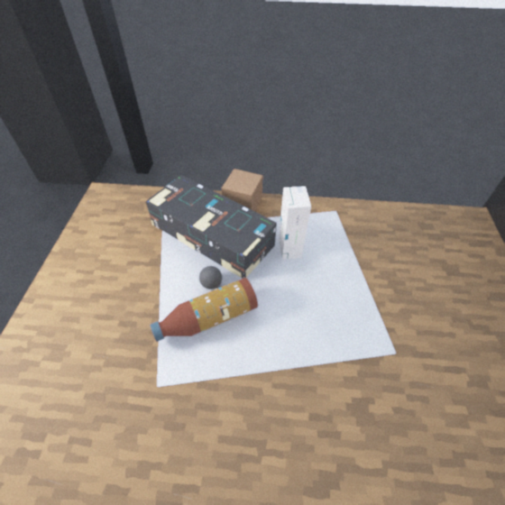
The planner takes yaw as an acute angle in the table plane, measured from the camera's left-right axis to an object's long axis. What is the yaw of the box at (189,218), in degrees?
36
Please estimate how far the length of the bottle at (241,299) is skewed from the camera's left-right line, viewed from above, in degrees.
26
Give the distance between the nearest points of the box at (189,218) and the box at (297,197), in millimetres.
10
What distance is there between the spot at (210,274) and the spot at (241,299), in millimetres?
80
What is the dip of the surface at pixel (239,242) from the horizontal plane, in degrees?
0
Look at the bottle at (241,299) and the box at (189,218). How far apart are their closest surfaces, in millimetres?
21
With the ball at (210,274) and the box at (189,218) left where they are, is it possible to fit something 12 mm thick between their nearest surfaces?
Yes.
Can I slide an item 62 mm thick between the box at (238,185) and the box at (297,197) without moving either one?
Yes.
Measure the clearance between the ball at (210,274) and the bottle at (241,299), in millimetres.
16
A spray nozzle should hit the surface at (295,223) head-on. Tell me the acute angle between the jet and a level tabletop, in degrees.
0
